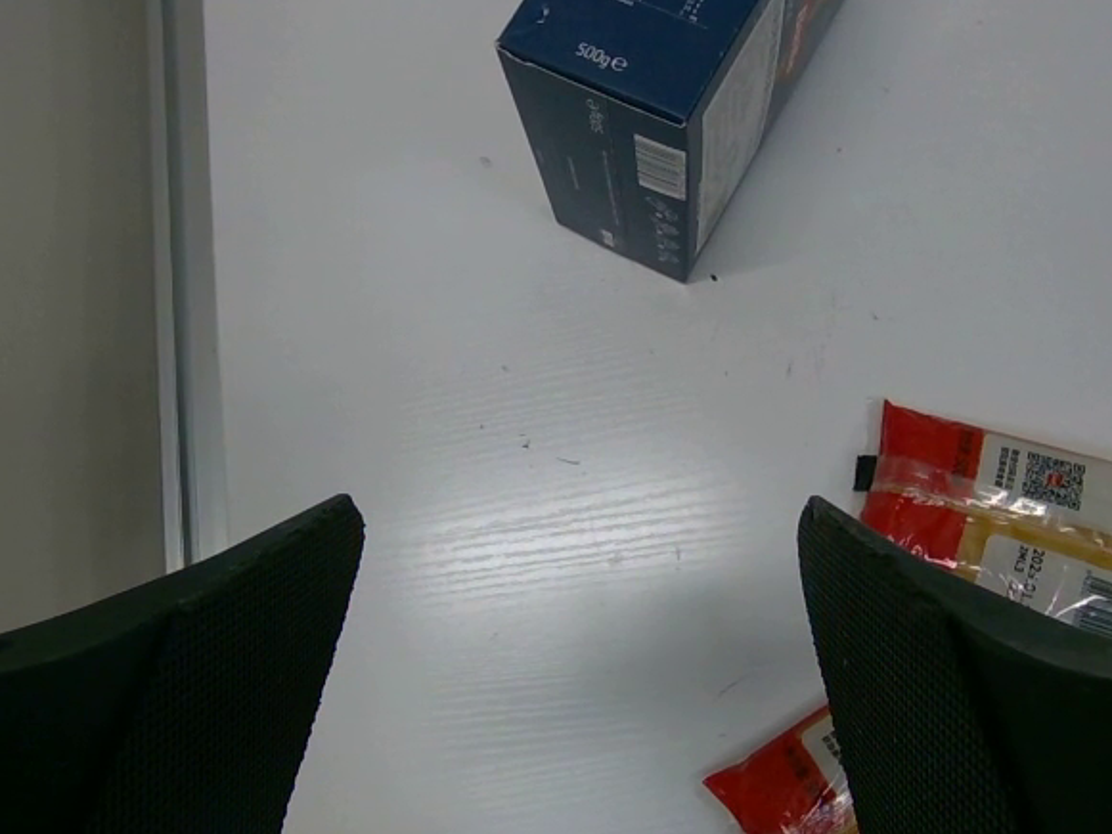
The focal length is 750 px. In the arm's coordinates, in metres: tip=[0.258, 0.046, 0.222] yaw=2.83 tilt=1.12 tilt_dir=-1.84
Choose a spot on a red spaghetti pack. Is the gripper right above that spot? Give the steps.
Red spaghetti pack: pixel (785, 794)
Where the gripper would land: (632, 565)
Offset right in the image ~ 0.064 m
Offset up in the image ~ -0.095 m
Image right, in the arm's axes = (cos(yaw), sin(yaw)) = (cos(2.83), sin(2.83)) = (-0.952, 0.307)
Image up, in the arm's axes = (-sin(yaw), cos(yaw)) = (-0.307, -0.952)
Move = offset right * image right + offset up * image up = 0.064 * (-0.952, 0.307) + (-0.095) * (-0.307, -0.952) = (-0.032, 0.110) m
New position = tip + move = (0.258, 0.046) + (-0.032, 0.110) = (0.226, 0.156) m
Length of the move = sqrt((-0.032)**2 + 0.110**2) = 0.115 m
Lined up (within 0.02 m)? 0.115 >= 0.02, so no
